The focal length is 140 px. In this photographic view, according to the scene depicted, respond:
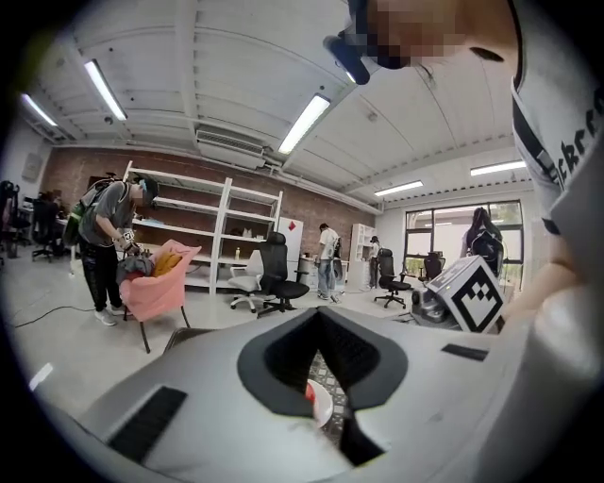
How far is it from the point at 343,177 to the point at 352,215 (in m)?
1.197

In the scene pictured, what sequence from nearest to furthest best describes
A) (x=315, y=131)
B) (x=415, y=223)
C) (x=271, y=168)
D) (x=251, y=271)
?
1. (x=315, y=131)
2. (x=251, y=271)
3. (x=271, y=168)
4. (x=415, y=223)

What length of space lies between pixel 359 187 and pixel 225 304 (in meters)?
3.463

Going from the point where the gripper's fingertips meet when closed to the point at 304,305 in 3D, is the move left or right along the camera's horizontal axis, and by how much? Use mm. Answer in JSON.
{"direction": "left", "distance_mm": 118}

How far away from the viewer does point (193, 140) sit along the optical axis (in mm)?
1684

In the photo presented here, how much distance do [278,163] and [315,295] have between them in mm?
2625

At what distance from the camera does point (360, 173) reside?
2.826m

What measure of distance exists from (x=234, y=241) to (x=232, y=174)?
1333 mm

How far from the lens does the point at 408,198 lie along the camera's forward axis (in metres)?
3.395

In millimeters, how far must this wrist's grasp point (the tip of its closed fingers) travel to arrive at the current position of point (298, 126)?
1885

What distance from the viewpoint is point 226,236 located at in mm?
1989

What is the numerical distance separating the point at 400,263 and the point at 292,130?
3.825 m

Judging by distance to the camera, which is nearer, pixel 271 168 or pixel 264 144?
pixel 264 144

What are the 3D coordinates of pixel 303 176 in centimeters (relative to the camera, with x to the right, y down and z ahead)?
(-20.4, -151.2, 333.8)

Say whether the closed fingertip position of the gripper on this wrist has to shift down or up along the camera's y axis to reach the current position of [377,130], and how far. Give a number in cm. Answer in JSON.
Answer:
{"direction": "up", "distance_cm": 157.5}

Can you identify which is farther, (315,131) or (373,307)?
(373,307)

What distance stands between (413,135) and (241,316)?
10.872 feet

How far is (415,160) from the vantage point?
6.502 feet

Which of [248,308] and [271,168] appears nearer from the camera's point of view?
[248,308]

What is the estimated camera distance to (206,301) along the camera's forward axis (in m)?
1.553

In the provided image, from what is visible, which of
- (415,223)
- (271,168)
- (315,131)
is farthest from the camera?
(415,223)

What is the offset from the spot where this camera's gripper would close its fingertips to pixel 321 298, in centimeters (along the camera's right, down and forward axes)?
(16.5, 103.2, 227.7)

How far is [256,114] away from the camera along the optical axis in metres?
1.514

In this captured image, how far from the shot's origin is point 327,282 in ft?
8.764

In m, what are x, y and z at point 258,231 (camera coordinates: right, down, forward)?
(-1.051, -0.120, 2.670)

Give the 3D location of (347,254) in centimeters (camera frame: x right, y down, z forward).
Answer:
(99.5, 45.8, 380.2)

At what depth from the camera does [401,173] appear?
2.239 meters
